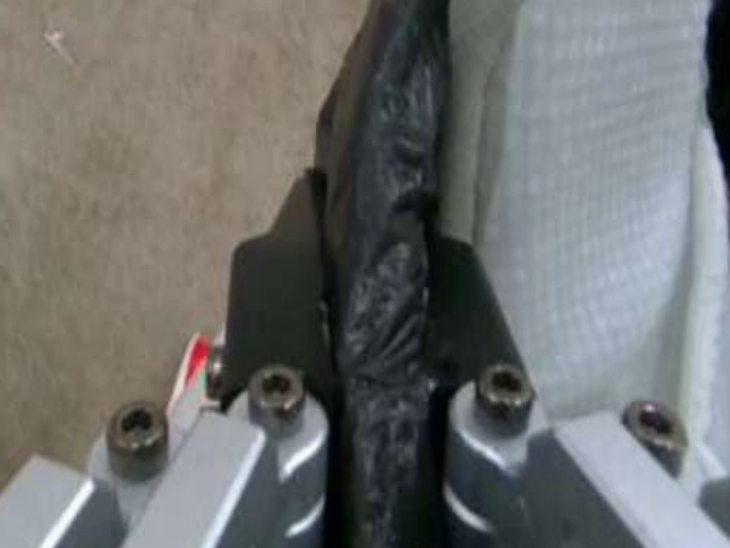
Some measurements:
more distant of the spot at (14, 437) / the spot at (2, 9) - The spot at (2, 9)
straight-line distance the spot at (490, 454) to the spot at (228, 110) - 0.636 metres
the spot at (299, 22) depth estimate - 0.810 metres
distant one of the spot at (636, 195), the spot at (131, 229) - The spot at (131, 229)
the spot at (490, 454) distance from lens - 0.088 metres
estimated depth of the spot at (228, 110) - 0.688 metres
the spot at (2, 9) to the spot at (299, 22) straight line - 0.338 metres
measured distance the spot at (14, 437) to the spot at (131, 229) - 0.168 metres
